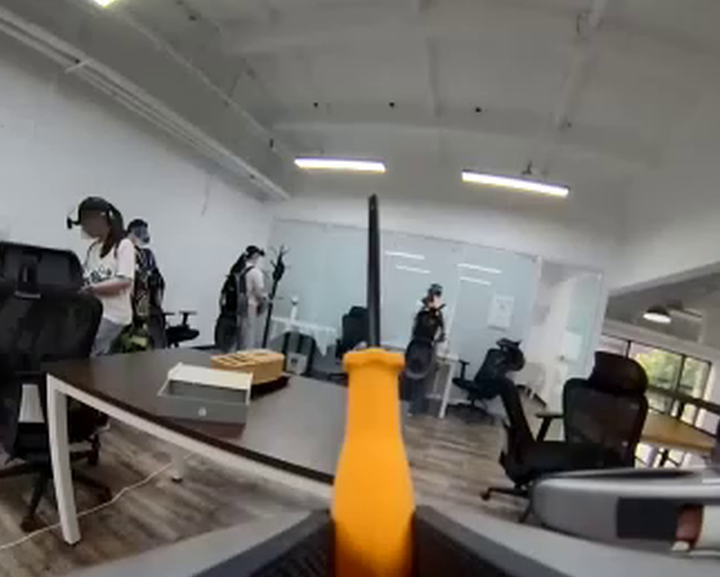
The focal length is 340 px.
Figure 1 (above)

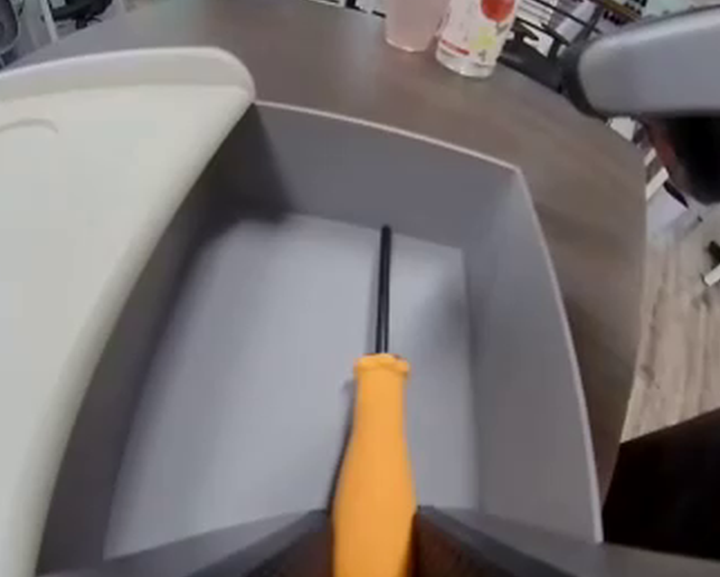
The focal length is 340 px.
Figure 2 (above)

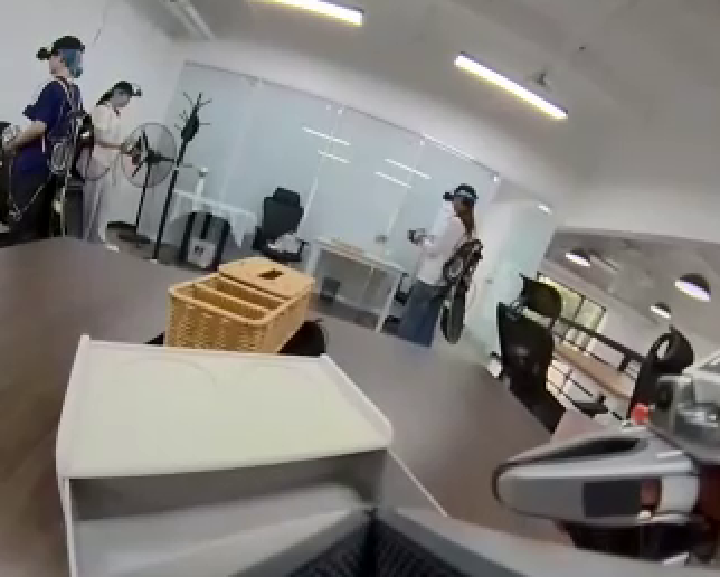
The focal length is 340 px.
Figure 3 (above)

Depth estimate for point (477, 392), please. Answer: The camera is 67 centimetres from point (477, 392).
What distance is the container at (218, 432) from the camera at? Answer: Somewhere near 20 centimetres.
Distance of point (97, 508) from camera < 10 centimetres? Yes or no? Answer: No
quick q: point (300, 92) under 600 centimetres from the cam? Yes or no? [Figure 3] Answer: Yes
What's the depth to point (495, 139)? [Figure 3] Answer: Somewhere near 404 centimetres.
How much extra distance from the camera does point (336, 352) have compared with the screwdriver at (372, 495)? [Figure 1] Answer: Depth difference is 455 centimetres.
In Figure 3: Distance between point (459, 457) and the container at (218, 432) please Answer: Roughly 33 centimetres.
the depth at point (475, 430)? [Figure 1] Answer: Maybe 335 centimetres.
